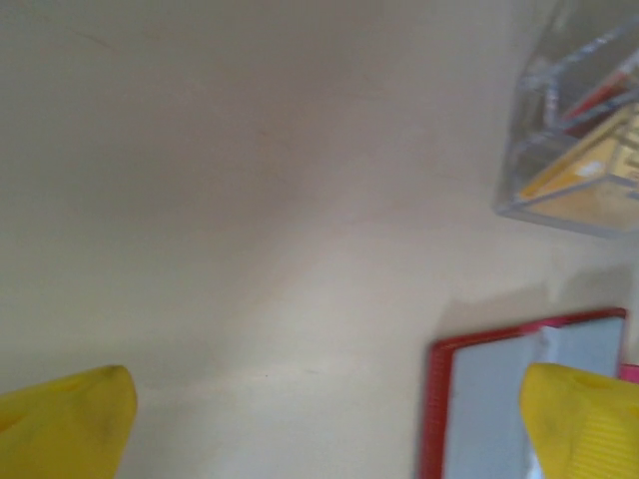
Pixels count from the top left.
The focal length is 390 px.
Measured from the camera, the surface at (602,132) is 5.9 in away.
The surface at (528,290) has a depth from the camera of 8.0 in.
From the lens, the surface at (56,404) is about 2.9 in away.
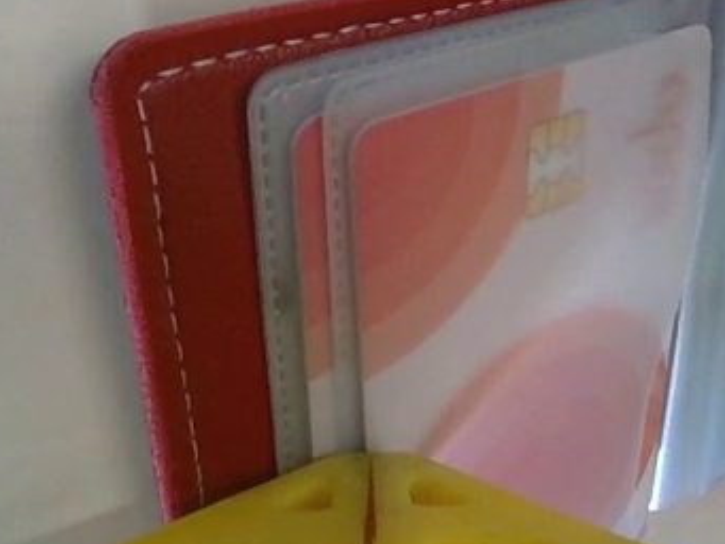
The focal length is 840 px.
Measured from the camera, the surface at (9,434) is 3.0 in away.
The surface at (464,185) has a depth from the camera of 3.4 in.
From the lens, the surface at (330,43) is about 2.9 in away.
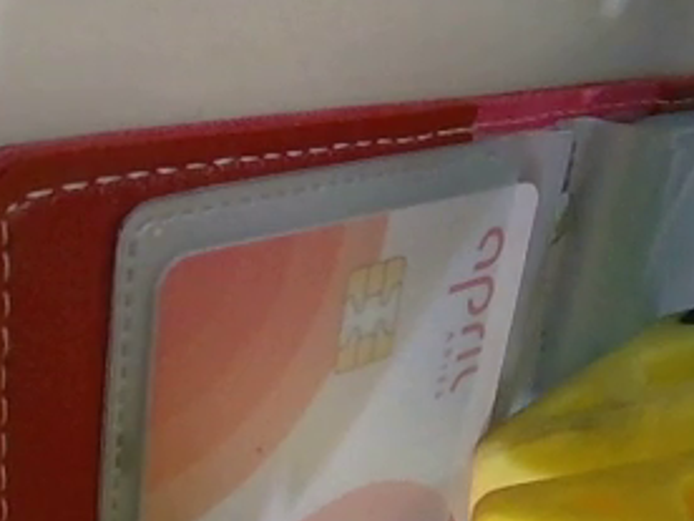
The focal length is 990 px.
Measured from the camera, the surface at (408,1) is 3.8 in away.
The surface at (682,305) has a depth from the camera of 6.1 in.
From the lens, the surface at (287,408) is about 3.7 in away.
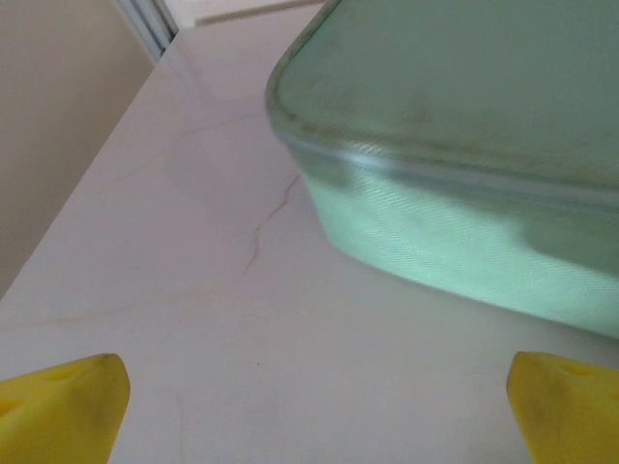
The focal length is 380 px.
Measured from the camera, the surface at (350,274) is 7.9 in away.
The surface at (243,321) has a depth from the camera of 8.0 in.
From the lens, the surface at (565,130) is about 4.2 in away.
